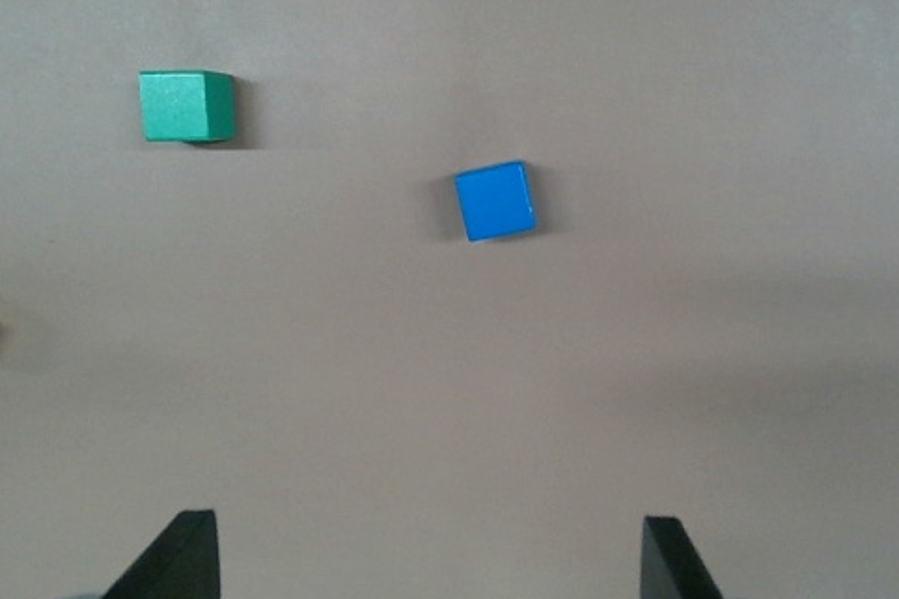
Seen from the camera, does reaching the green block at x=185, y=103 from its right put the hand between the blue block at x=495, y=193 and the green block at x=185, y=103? Yes.
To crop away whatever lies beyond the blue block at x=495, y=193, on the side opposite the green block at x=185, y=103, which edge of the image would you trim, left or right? Right.
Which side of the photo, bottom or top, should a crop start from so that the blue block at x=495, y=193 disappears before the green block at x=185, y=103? Bottom.
